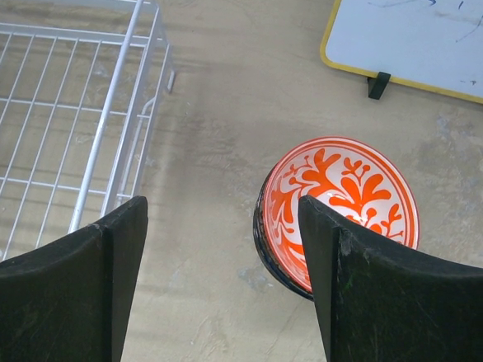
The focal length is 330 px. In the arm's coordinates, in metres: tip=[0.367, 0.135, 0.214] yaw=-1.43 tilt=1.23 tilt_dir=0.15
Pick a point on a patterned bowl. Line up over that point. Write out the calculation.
Patterned bowl: at (337, 170)
Spot straight below the gripper: (229, 246)
Gap right in the image ≈ 0.089 m
Gap up in the image ≈ 0.050 m
Image right, in the arm's axes = (cos(yaw), sin(yaw)) = (cos(-1.43), sin(-1.43)) = (0.140, -0.990)
Image up, in the arm's axes = (-sin(yaw), cos(yaw)) = (0.990, 0.140)
Move = gap right · image right + gap up · image up = 0.089 · (0.140, -0.990) + 0.050 · (0.990, 0.140) = (0.062, -0.081) m
New position = tip + move = (0.367, 0.135) + (0.062, -0.081) = (0.429, 0.054) m
Length of the move = √(0.062² + (-0.081)²) = 0.102 m
Lined up before moving (within 0.02 m)? 0.102 ≥ 0.02, so no
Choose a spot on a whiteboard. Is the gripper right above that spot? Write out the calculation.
Whiteboard: at (406, 23)
Spot straight below the gripper: (229, 246)
Gap right in the image ≈ 0.184 m
Gap up in the image ≈ 0.214 m
Image right, in the arm's axes = (cos(yaw), sin(yaw)) = (cos(-1.43), sin(-1.43)) = (0.140, -0.990)
Image up, in the arm's axes = (-sin(yaw), cos(yaw)) = (0.990, 0.140)
Move = gap right · image right + gap up · image up = 0.184 · (0.140, -0.990) + 0.214 · (0.990, 0.140) = (0.238, -0.152) m
New position = tip + move = (0.367, 0.135) + (0.238, -0.152) = (0.605, -0.017) m
Length of the move = √(0.238² + (-0.152)²) = 0.282 m
Lined up (within 0.02 m)? 0.282 ≥ 0.02, so no
